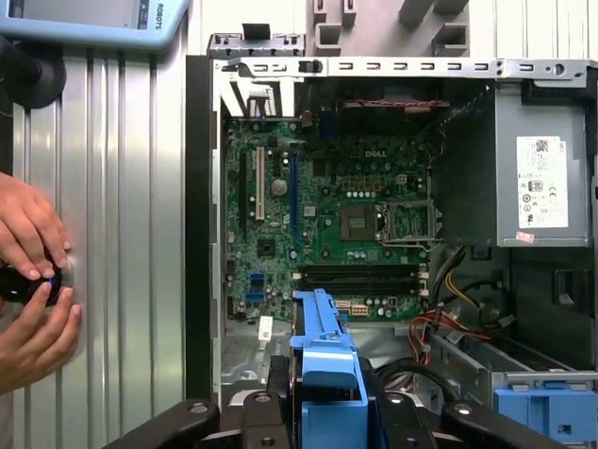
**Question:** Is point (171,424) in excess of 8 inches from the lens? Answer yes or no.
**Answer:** No.

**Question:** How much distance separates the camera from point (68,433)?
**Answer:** Roughly 18.1 inches.

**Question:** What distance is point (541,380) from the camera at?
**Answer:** Roughly 12.1 inches.

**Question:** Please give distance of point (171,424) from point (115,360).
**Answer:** Roughly 17.2 inches.

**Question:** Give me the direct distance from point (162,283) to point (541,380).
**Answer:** Roughly 16.2 inches.

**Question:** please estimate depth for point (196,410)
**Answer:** Roughly 4.0 inches.

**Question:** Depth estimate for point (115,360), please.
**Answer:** Roughly 18.3 inches.

